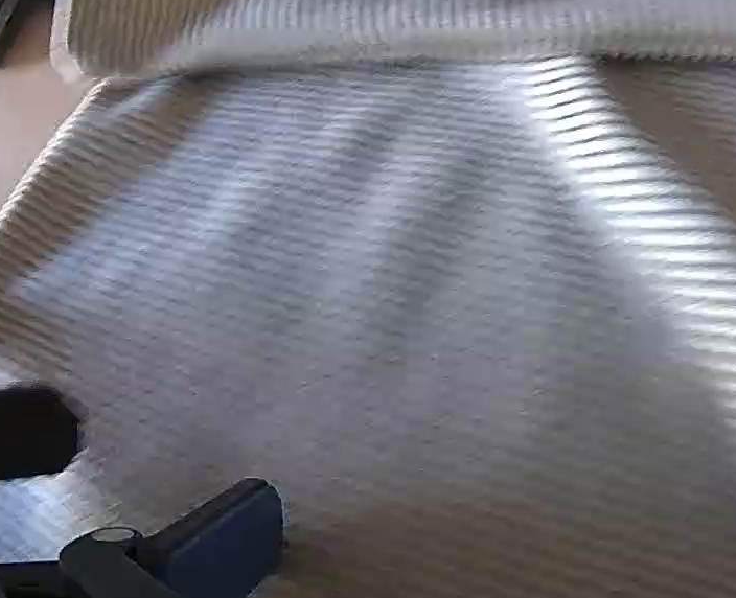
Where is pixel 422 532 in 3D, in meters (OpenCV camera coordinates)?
(0.010, 0.045, 0.145)

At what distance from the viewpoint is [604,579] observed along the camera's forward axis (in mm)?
131

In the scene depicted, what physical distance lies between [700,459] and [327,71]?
15.6 cm

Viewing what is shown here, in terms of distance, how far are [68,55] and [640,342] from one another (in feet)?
0.694

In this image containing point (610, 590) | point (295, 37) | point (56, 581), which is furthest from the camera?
point (295, 37)

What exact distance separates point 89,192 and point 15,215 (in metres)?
0.028

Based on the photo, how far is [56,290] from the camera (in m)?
0.216

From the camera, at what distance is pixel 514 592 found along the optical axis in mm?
135

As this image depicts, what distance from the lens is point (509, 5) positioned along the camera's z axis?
0.212 meters

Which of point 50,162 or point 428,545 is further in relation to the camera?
point 50,162

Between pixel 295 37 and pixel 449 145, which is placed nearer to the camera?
pixel 449 145

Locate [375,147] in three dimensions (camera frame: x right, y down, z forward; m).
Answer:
(0.001, -0.040, 0.203)

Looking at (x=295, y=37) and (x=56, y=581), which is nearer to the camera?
(x=56, y=581)

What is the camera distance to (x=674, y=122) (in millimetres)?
181

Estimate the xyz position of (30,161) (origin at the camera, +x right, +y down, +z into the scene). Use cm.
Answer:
(-12.9, -5.0, 27.1)

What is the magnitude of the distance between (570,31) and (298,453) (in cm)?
13.4

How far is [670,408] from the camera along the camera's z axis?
0.470ft

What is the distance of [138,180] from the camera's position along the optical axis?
231 millimetres

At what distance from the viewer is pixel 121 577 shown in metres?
0.081

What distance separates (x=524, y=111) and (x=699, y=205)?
2.28 inches

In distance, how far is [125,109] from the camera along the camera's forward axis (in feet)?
0.810

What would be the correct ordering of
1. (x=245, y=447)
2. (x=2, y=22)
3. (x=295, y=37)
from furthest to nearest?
(x=2, y=22) > (x=295, y=37) > (x=245, y=447)

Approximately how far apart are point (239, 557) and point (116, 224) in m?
0.138
